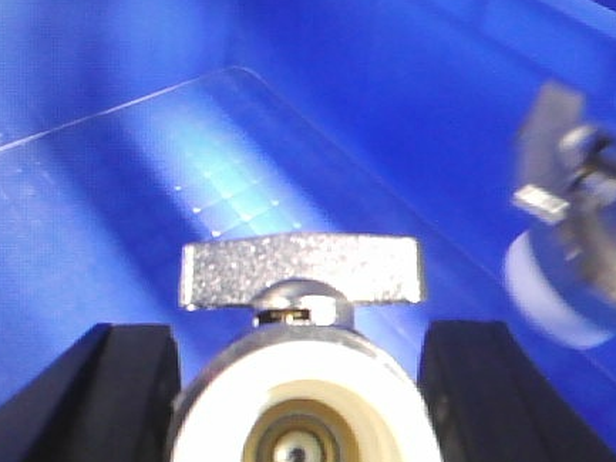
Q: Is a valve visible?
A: yes
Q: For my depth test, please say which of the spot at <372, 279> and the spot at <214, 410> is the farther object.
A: the spot at <372, 279>
